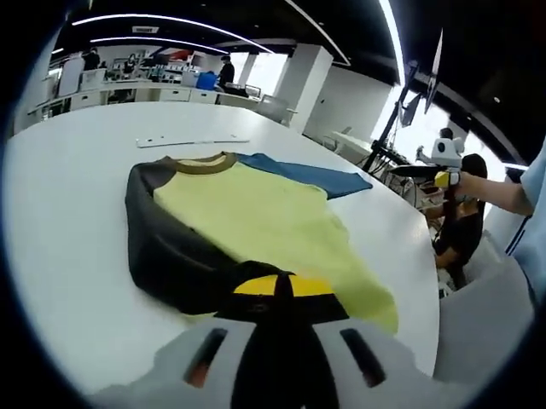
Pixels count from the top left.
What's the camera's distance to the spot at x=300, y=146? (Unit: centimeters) Estimated at 63.3 cm.
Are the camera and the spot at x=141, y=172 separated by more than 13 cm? Yes.
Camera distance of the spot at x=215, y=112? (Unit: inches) Depth: 27.5 in.
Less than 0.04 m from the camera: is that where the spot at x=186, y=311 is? No.
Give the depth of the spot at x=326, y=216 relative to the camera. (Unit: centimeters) Maybe 24.2 cm.
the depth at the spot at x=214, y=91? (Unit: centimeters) 198.2 cm or so.
